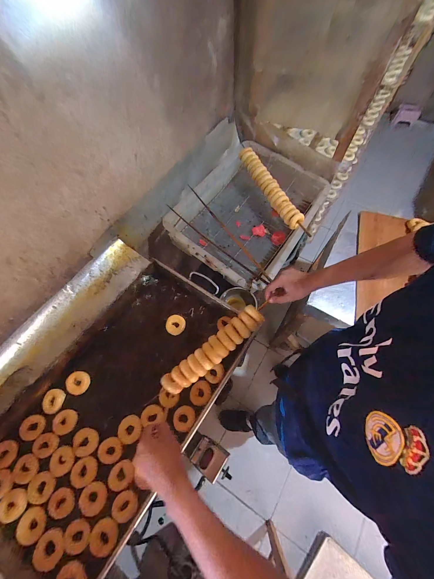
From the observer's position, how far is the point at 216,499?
1196 mm

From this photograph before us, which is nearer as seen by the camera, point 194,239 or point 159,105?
point 159,105

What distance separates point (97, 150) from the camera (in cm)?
62.7

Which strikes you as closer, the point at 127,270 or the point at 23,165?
the point at 23,165

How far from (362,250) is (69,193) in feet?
3.916

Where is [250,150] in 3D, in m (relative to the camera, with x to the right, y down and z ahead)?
(0.162, -0.676, 1.087)

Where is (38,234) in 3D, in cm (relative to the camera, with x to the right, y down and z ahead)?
(-47.7, -14.8, 59.8)

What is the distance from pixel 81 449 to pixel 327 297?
99.5 centimetres

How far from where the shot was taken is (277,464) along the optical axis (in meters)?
1.306

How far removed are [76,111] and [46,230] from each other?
0.305m

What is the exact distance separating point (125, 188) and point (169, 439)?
768 millimetres

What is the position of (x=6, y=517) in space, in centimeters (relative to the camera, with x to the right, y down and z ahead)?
(-56.7, 61.1, 60.1)

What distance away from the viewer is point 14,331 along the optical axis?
2.183 ft

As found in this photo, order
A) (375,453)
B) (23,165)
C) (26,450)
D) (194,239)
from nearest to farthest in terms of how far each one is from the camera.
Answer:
1. (375,453)
2. (23,165)
3. (26,450)
4. (194,239)

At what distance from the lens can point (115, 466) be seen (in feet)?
2.126

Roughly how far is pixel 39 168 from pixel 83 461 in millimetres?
796

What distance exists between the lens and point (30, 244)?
59.2 centimetres

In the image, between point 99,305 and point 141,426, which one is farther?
point 99,305

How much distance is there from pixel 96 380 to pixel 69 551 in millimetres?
410

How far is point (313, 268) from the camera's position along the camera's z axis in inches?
61.47

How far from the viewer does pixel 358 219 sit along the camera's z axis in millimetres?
1059

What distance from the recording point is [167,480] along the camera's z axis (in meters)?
0.391

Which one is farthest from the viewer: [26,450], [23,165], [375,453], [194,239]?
[194,239]
